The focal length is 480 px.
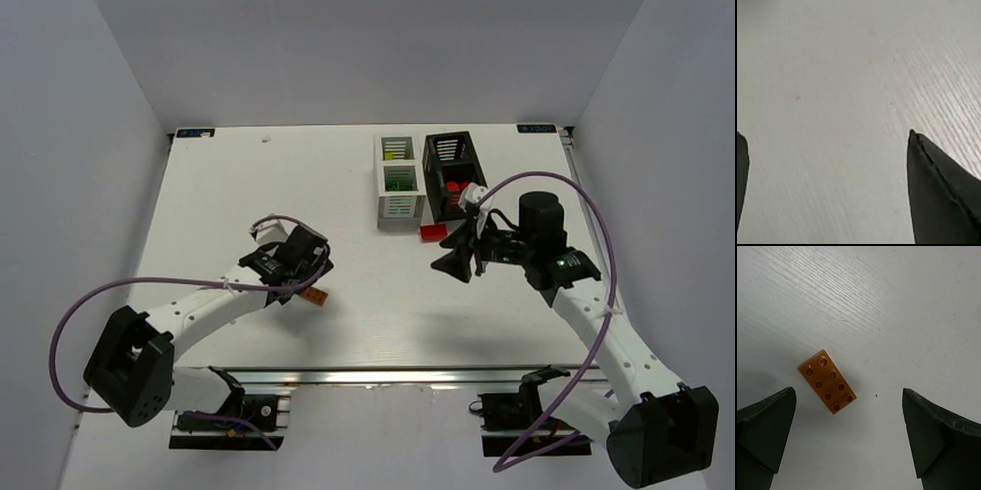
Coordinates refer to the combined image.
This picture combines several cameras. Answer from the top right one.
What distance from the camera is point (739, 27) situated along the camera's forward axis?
393 millimetres

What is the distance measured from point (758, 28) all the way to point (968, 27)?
0.560 ft

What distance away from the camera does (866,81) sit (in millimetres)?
369

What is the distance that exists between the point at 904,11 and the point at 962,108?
9.2 centimetres

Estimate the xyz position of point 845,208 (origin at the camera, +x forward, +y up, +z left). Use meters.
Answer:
(0.345, -0.061, 0.010)

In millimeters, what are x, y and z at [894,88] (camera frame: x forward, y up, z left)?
(365, 26, -27)

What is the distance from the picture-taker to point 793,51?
15.01 inches

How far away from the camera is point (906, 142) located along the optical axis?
1.158ft

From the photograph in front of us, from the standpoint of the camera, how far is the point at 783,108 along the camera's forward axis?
37.0 centimetres

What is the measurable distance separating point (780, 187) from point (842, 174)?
0.05 meters

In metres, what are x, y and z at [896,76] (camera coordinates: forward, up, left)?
(0.367, 0.035, -0.029)

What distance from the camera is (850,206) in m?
0.34

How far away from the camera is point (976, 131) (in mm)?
350

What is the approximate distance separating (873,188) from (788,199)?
6.3 cm

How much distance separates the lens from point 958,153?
1.139 ft

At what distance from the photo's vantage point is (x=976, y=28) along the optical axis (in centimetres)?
37.1

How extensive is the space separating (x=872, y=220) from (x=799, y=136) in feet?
0.27

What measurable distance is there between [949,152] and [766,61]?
0.527 feet
